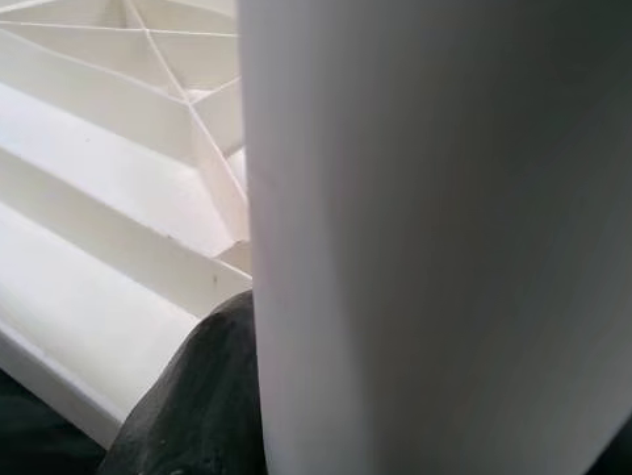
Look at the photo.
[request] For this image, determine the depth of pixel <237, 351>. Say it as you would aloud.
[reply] six centimetres
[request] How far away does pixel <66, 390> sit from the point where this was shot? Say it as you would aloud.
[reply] twelve centimetres
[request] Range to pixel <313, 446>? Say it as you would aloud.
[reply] six centimetres
